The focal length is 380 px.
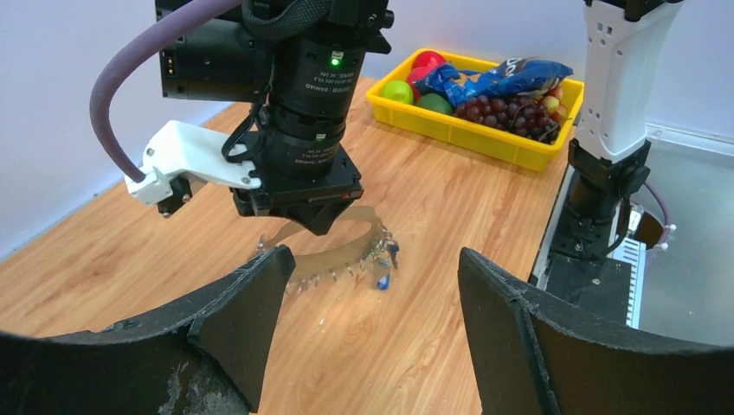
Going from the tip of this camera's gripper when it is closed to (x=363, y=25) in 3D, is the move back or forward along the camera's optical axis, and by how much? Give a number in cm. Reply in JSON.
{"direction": "forward", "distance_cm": 5.7}

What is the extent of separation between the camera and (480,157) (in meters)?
0.682

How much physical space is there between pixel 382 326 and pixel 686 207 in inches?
20.05

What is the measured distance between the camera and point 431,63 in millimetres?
805

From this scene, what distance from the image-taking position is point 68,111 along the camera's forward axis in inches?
23.77

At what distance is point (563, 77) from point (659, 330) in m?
0.460

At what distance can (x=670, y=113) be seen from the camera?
27.62 inches

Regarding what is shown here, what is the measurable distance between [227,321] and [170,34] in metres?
0.139

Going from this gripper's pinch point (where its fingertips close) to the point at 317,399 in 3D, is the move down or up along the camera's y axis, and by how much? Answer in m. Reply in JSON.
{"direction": "down", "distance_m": 0.190}

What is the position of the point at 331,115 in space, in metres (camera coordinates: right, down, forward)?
(-0.028, -0.064, 0.249)

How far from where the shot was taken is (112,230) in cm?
60.3

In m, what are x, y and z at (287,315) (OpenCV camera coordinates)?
(-0.111, 0.135, 0.483)

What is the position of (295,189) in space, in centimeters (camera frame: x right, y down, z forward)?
(-5.7, -1.6, 27.4)

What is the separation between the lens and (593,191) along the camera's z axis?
51.6 centimetres

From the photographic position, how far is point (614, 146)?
42.9 centimetres

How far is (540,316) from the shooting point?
82mm

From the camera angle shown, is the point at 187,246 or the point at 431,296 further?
the point at 187,246

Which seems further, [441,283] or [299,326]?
[441,283]

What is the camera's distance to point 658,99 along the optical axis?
2.287 feet

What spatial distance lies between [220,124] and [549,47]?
2.291 feet

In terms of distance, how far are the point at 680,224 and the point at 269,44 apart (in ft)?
2.073

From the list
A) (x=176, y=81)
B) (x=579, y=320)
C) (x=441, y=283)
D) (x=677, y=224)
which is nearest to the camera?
(x=579, y=320)

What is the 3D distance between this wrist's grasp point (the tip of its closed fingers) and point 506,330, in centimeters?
6.6

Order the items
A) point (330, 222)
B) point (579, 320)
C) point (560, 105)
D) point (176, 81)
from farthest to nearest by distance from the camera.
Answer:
point (560, 105) > point (330, 222) > point (176, 81) > point (579, 320)

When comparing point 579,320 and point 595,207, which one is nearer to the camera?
point 579,320

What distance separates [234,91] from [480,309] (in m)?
0.180

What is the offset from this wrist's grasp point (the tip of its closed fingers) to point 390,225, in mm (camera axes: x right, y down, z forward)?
(28, 5, 432)
